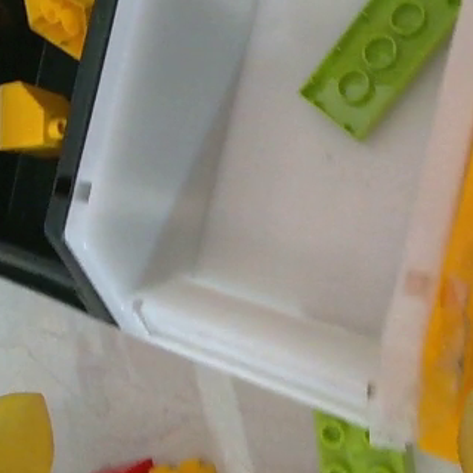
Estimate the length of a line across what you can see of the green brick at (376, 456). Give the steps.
True size ≈ 3.4 cm
Endpoints: (319, 453), (413, 459)
Apparent size = √((413 − 319)² + (459 − 453)²) = 94 px
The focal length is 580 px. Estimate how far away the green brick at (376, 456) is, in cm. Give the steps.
Distance from the camera = focal length × true size ÷ apparent size = 580 × 3.4 ÷ 94 = 21.0 cm
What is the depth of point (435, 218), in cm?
14.7
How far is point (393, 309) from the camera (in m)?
0.150
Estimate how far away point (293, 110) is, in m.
0.248
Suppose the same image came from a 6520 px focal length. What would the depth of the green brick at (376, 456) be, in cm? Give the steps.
Distance from the camera = focal length × true size ÷ apparent size = 6520 × 3.4 ÷ 94 = 235.8 cm
